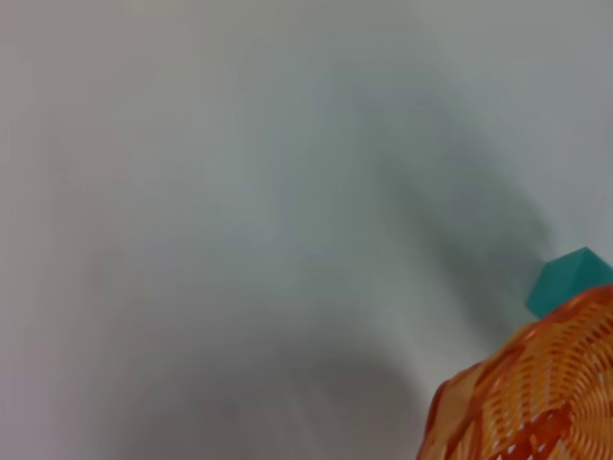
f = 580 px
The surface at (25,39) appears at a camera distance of 30.5 cm.
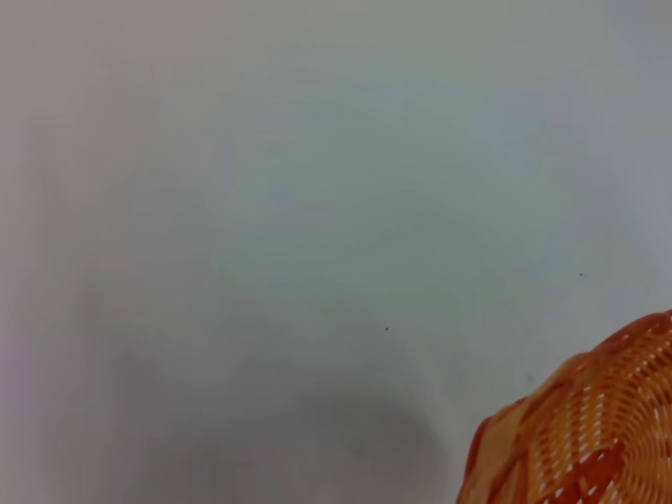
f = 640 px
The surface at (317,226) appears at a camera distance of 31.5 cm.
